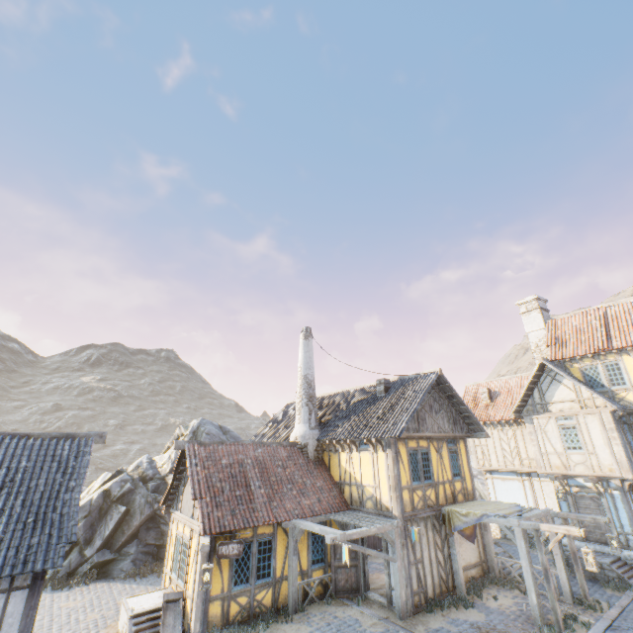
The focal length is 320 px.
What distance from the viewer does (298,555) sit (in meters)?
12.4

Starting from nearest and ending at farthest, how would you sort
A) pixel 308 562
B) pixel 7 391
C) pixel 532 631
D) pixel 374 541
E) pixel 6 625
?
pixel 6 625, pixel 532 631, pixel 308 562, pixel 374 541, pixel 7 391

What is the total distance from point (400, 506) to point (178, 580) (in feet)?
28.4

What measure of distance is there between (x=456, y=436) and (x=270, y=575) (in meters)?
10.3

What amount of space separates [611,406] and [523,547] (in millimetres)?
9002

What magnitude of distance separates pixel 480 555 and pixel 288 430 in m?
11.1

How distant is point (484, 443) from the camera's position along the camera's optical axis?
2162 cm

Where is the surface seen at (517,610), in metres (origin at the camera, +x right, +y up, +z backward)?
(7.21, -10.54, -11.34)

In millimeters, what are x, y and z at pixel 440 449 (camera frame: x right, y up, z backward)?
(5840, -6259, -14891)

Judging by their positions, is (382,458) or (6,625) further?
(382,458)

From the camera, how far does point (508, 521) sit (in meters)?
11.6

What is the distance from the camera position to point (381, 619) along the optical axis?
10.9 meters

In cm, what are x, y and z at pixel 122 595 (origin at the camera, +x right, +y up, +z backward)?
(-800, -1150, -1303)

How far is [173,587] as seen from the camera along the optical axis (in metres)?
11.9

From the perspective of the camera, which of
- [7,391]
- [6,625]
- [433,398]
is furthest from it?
[7,391]

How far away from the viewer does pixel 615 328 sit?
56.1ft

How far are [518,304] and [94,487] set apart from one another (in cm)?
2992

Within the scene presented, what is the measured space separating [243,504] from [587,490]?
1681cm

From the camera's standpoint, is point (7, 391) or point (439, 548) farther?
point (7, 391)

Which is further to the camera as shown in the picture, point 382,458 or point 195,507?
point 382,458

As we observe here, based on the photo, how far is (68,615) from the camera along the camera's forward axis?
1154 cm

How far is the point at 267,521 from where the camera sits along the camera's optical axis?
461 inches

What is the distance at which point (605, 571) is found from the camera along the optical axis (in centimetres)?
1353
